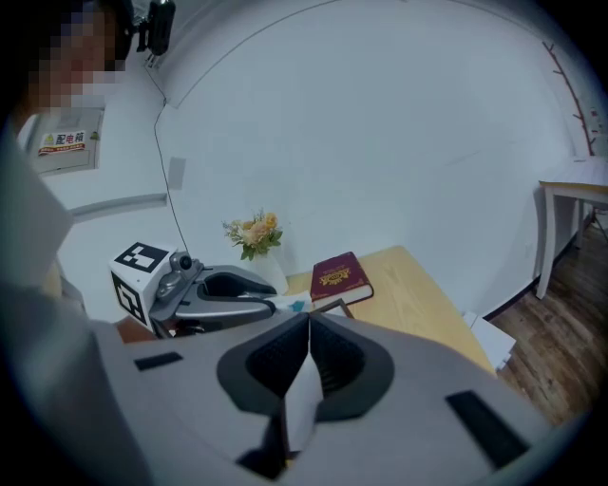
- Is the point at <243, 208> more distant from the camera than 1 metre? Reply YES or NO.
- NO
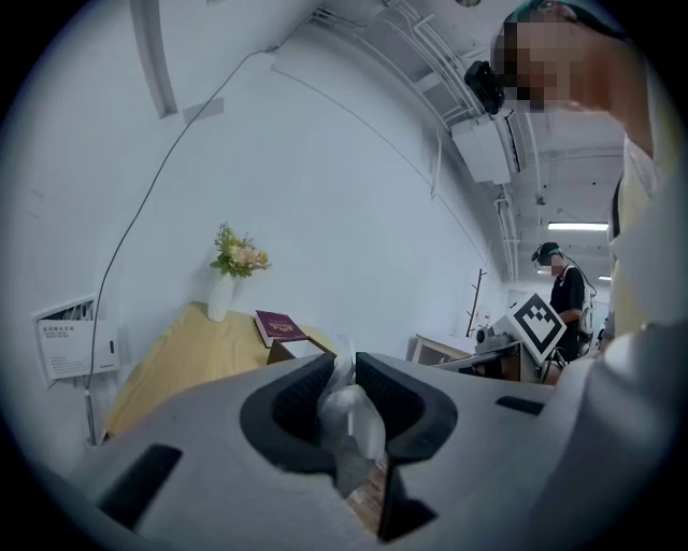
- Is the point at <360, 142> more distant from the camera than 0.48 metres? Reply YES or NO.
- YES
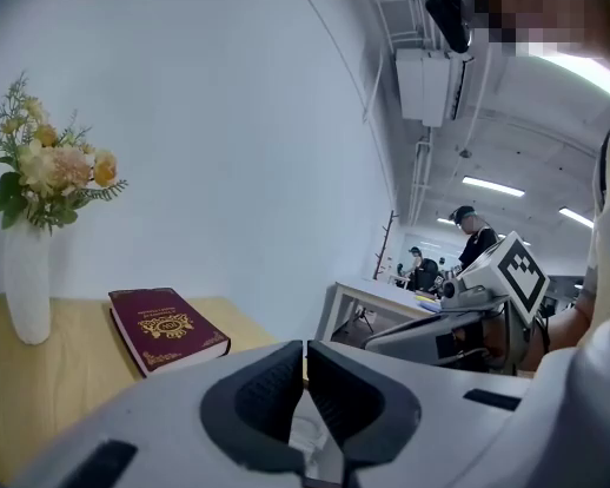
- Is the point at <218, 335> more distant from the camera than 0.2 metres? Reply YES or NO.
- YES
